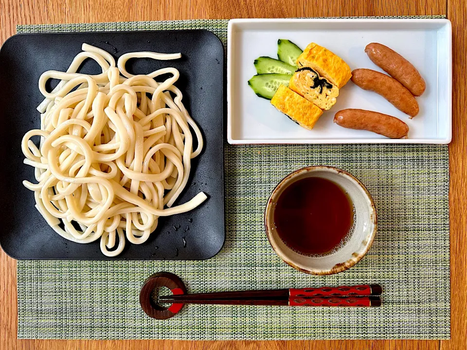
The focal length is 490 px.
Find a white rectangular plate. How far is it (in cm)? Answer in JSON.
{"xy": [351, 50], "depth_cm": 49.6}
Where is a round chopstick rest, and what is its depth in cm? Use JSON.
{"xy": [161, 282], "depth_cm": 50.1}
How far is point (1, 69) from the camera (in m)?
0.500
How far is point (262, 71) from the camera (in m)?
0.492
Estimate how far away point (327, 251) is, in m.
0.470
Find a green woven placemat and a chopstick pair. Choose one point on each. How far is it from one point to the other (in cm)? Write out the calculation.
Green woven placemat: at (257, 262), depth ≈ 50.7 cm
Chopstick pair: at (289, 298), depth ≈ 48.9 cm
Difference across the image ≈ 4.6 cm
Depth difference = 50.7 − 48.9 = 1.8 cm
Total distance = √(difference across the image² + depth difference²) = √(4.6² + 1.8²) = 4.9 cm
